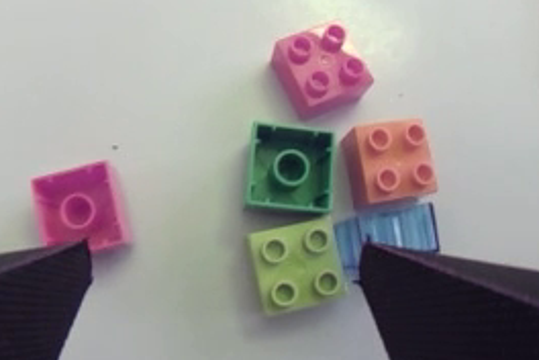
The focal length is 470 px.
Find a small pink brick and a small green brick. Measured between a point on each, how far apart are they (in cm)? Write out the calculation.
Small pink brick: pixel (76, 195), depth ≈ 16.3 cm
Small green brick: pixel (290, 250), depth ≈ 16.2 cm
Difference in the image plane ≈ 8.0 cm
Depth difference = 16.3 - 16.2 = 0.1 cm
Total distance = √(difference in the image plane² + depth difference²) = √(8.0² + 0.1²) = 8.0 cm
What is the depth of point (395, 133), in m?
0.174
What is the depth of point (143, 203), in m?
0.185
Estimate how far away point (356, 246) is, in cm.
16.4
